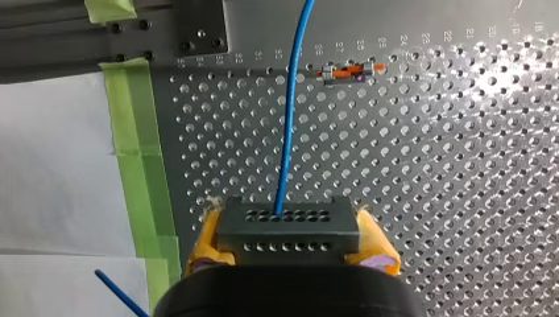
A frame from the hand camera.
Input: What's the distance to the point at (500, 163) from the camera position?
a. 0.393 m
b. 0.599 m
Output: a. 0.393 m
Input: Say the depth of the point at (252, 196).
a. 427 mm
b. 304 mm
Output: a. 427 mm
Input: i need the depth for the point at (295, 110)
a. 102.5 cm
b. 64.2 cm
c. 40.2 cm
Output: c. 40.2 cm
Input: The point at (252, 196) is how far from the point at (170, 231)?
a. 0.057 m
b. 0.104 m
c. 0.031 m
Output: b. 0.104 m
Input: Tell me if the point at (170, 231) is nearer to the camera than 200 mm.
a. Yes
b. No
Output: b. No
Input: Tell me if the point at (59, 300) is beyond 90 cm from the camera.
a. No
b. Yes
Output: a. No
